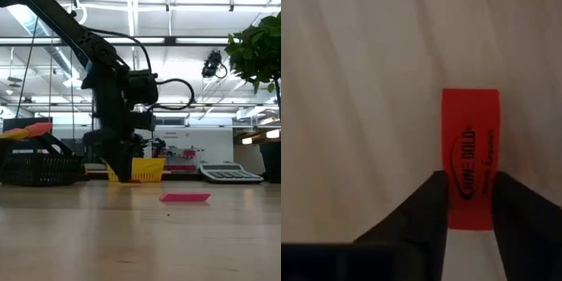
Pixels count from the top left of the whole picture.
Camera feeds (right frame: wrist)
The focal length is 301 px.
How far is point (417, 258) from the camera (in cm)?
4.8
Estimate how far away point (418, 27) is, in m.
0.110
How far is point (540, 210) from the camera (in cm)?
7.4
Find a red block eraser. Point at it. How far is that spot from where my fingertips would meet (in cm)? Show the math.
Where the fingertips would meet: at (475, 188), depth ≈ 11.0 cm
Red block eraser: at (471, 142), depth ≈ 10.0 cm
Forward = object depth - fingertip depth = 10.0 - 11.0 = -1.0 cm
Right of the fingertips ≈ -0.2 cm
Down from the fingertips ≈ -1.7 cm
Distance = sqrt(forward^2 + right^2 + down^2) = sqrt((-1.0)^2 + (-0.2)^2 + (-1.7)^2) = 2.0 cm
